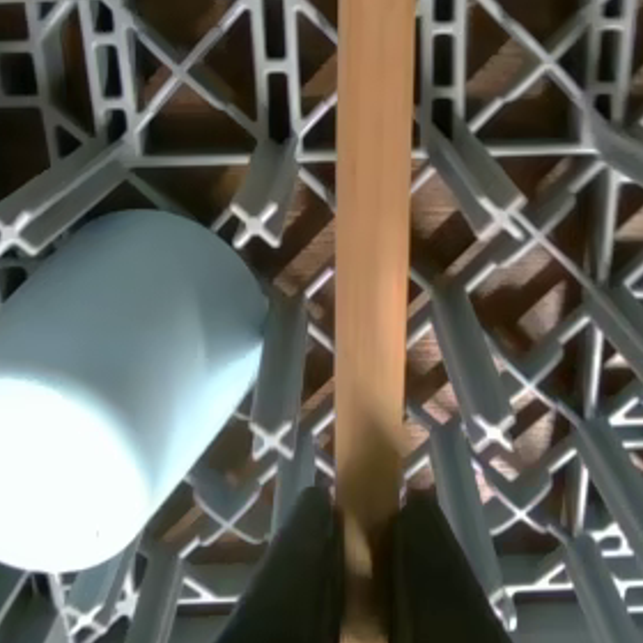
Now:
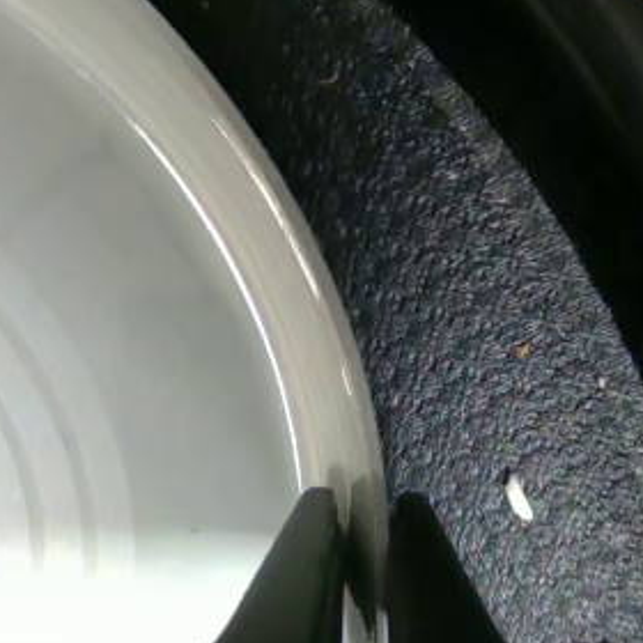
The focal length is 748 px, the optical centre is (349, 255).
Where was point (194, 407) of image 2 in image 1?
out of view
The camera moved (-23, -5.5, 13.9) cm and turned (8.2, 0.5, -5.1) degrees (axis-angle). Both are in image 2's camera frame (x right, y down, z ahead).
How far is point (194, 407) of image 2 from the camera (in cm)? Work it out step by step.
In image 1: out of view, so can't triangulate
Depth ~ 9.9 cm
